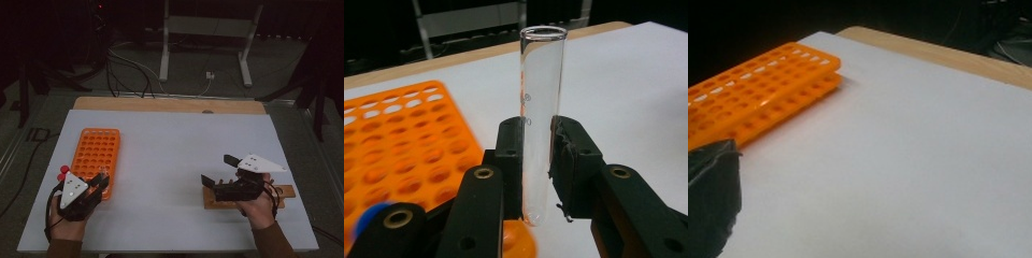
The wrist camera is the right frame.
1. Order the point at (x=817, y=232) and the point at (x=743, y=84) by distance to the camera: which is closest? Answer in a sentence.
That's the point at (x=817, y=232).
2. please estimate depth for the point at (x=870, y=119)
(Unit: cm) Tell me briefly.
Looks like 40.4 centimetres.
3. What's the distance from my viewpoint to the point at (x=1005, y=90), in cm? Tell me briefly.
Estimated at 41.8 centimetres.
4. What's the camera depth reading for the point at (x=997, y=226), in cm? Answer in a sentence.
It's roughly 26.4 centimetres from the lens.
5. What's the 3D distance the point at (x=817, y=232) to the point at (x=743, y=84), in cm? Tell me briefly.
About 23.6 centimetres.
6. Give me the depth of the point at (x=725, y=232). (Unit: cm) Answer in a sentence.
I'd estimate 7.9 centimetres.
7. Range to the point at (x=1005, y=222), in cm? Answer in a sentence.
That's 26.6 centimetres.
